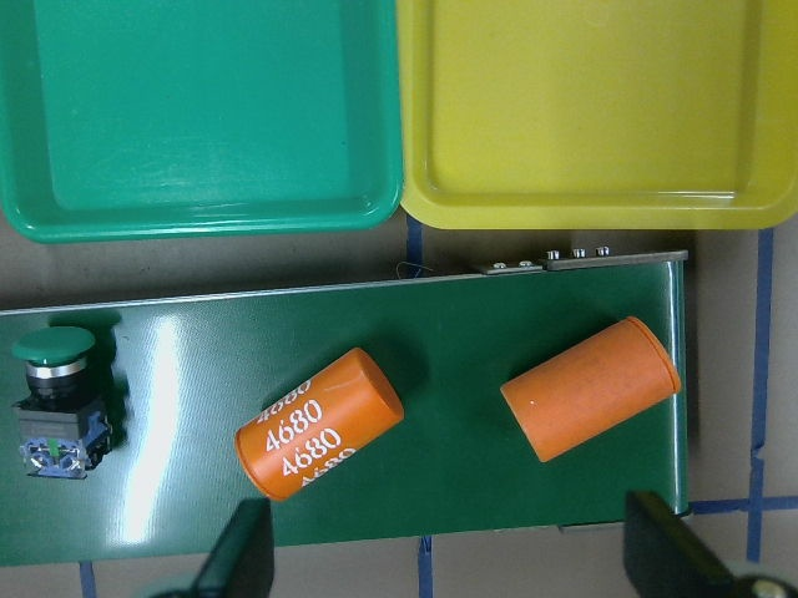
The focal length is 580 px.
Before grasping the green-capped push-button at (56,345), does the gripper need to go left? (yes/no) Yes
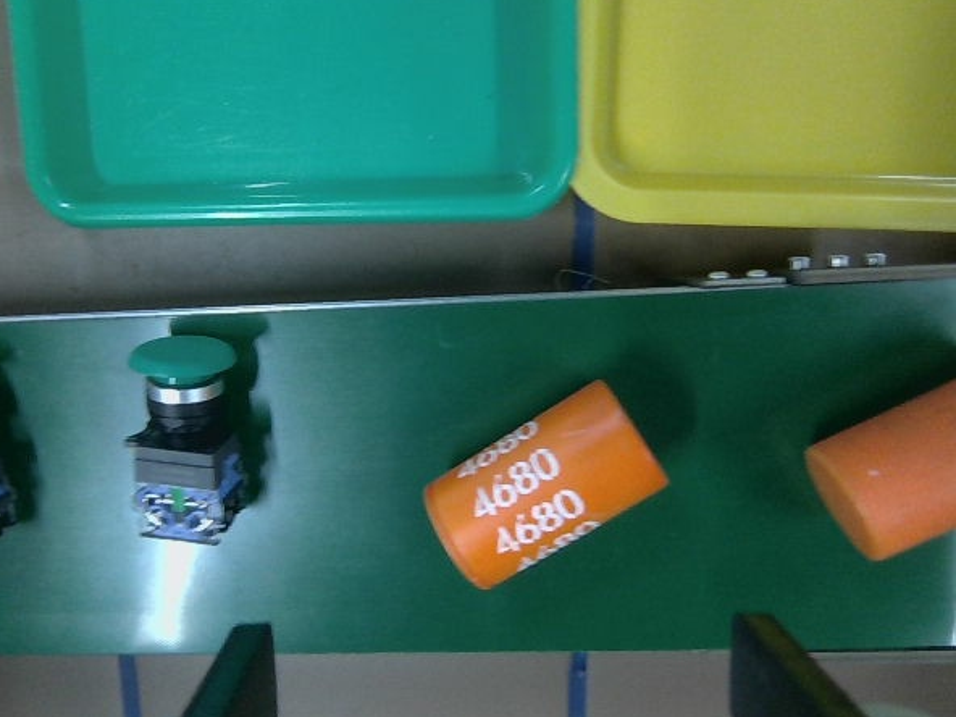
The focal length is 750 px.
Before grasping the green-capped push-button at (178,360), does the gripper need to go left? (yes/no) Yes
